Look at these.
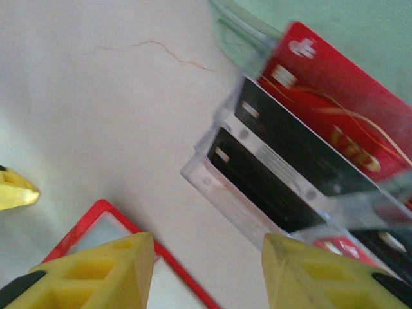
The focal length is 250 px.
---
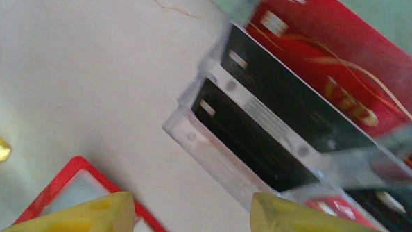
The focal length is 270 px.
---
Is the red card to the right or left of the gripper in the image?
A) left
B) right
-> B
